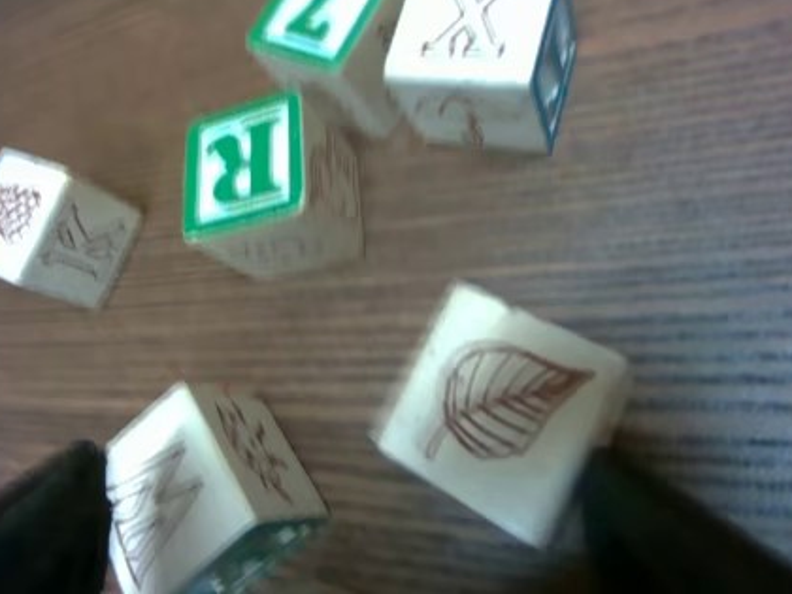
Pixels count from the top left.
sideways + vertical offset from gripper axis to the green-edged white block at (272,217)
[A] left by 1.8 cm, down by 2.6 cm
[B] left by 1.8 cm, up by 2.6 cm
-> B
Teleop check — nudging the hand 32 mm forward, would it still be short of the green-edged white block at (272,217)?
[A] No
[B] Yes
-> B
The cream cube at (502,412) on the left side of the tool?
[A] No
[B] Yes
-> A
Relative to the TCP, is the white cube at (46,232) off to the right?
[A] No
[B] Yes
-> A
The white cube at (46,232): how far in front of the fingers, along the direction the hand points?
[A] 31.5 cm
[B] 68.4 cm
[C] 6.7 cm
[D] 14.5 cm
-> C
